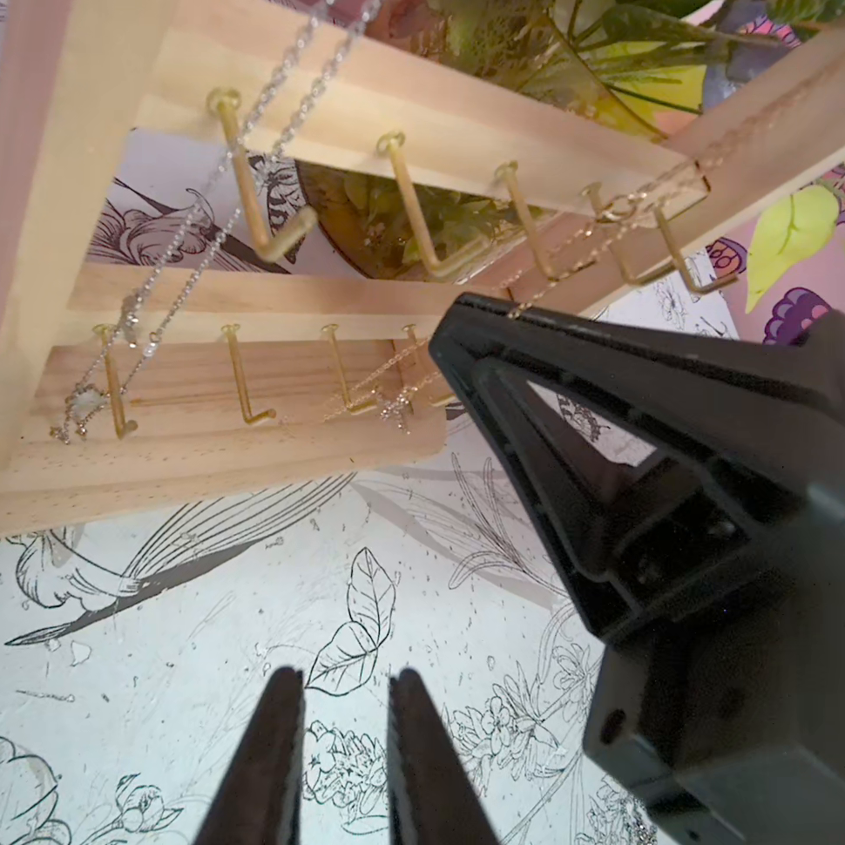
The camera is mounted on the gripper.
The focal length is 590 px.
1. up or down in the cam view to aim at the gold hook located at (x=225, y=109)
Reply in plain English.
In the camera picture, the vertical way to aim at the gold hook located at (x=225, y=109) is up.
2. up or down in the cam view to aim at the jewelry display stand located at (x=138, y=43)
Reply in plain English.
In the camera picture, the vertical way to aim at the jewelry display stand located at (x=138, y=43) is up.
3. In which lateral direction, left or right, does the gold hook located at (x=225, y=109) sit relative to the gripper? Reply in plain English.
The lateral correction needed for the gold hook located at (x=225, y=109) is to the left.
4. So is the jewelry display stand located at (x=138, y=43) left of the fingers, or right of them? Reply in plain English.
The lateral correction needed for the jewelry display stand located at (x=138, y=43) is to the left.
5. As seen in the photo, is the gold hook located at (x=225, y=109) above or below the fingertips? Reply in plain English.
The gold hook located at (x=225, y=109) appears above the fingertips in the photo.
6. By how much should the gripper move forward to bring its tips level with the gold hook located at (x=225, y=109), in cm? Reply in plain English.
The forward distance from the fingertips along the tool axis to the gold hook located at (x=225, y=109) is 5 cm.
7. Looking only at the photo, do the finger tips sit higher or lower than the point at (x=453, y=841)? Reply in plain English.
In the photo, the finger tips appear higher than the point at (x=453, y=841).
